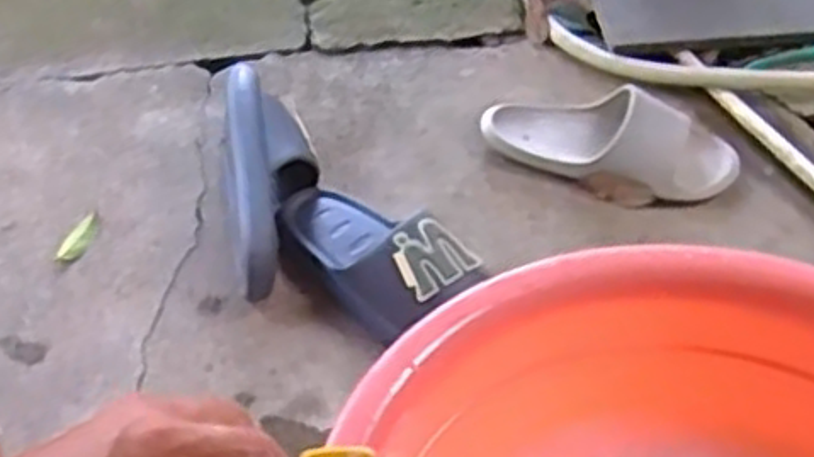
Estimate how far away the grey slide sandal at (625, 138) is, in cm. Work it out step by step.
Opposite edges: (499, 104), (726, 190)
True span across the line of sight ≈ 28.1 cm
Span in the image = √((726 − 499)² + (190 − 104)²) = 243 px
Focal length ≈ 1010 px
Depth = focal length × true span / span in the image = 1010 × 28.1 / 243 = 116.8 cm
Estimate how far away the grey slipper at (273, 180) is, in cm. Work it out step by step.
Opposite edges: (249, 63), (252, 303)
True span across the line of sight ≈ 26.6 cm
Span in the image = √((252 − 249)² + (303 − 63)²) = 240 px
Depth = focal length × true span / span in the image = 1010 × 26.6 / 240 = 111.9 cm
